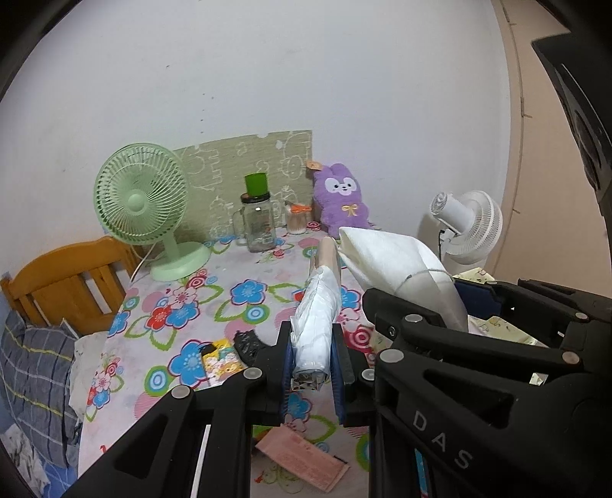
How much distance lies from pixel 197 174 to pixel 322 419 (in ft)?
2.053

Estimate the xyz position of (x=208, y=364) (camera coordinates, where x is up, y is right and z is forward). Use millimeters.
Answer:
(-130, -134, 278)

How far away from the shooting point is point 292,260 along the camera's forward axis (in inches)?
21.11

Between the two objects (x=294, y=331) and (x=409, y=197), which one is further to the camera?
(x=409, y=197)

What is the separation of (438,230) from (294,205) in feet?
2.229

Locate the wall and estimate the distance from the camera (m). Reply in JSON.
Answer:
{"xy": [268, 77], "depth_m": 0.469}

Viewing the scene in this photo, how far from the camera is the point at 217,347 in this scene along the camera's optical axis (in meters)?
0.302

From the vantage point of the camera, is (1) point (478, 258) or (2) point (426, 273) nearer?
(2) point (426, 273)

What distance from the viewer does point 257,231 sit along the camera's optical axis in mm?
544

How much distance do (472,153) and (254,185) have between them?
3.096 feet

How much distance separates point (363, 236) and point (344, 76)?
26.35 inches

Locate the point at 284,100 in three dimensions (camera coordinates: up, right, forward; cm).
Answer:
(45.1, -6.4, 52.1)

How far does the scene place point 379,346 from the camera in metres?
0.282

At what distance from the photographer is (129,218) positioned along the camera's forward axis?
352mm

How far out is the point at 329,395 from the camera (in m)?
0.262

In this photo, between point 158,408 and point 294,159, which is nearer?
point 158,408

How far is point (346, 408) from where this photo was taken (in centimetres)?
6.3

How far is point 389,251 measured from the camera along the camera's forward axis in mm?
119
